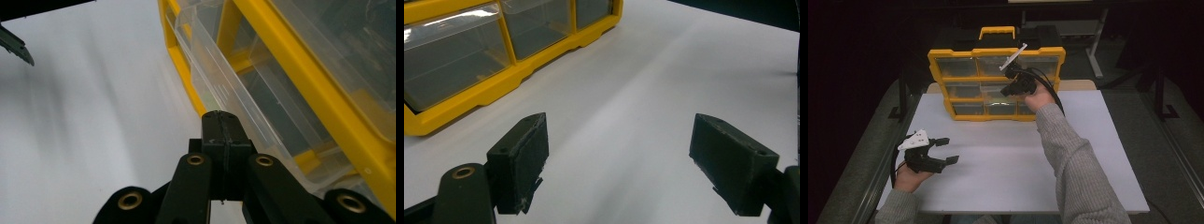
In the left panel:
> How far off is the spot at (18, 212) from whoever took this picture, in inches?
9.9 in
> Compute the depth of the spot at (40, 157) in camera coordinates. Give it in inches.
11.0 in
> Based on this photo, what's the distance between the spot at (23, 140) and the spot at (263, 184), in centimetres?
34.9 cm
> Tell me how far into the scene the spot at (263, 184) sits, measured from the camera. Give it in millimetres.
63 mm
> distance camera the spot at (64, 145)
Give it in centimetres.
28.7 cm
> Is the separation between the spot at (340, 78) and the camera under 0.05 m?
no
